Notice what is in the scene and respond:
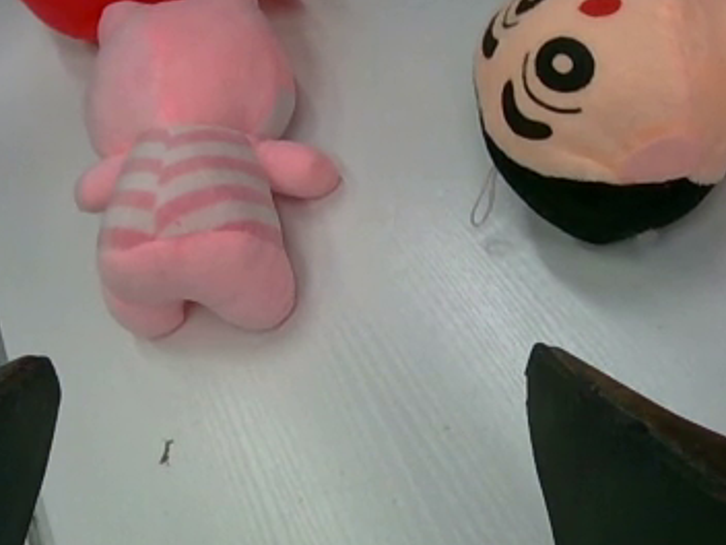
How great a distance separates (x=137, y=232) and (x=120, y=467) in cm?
11.8

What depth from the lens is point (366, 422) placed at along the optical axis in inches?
13.99

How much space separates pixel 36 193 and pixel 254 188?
0.657 ft

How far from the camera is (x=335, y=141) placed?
433 millimetres

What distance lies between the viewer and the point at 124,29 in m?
0.420

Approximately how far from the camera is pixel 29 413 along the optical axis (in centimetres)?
13.2

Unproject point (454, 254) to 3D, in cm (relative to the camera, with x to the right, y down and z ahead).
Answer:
(4.2, -0.8, 37.7)

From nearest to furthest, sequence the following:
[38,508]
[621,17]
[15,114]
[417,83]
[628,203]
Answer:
[621,17] < [628,203] < [38,508] < [417,83] < [15,114]

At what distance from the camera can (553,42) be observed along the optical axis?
11.60 inches

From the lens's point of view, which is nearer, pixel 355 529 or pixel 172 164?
pixel 355 529

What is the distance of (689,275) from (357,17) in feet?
0.792

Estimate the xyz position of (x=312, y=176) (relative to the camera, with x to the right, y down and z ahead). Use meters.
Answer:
(-0.025, -0.047, 0.402)

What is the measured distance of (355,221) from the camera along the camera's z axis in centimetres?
40.5

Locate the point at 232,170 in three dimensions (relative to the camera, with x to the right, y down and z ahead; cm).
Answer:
(-6.1, -4.7, 37.4)

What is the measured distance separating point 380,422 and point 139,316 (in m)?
0.130

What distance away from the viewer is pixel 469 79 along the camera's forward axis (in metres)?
0.420

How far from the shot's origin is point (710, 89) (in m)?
0.285

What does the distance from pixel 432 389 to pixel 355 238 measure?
0.089 m

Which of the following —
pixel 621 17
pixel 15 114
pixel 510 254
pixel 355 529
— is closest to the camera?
pixel 621 17

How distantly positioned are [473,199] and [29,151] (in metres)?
0.307

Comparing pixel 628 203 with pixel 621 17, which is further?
pixel 628 203

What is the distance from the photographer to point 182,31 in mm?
403

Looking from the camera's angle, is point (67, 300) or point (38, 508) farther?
point (67, 300)
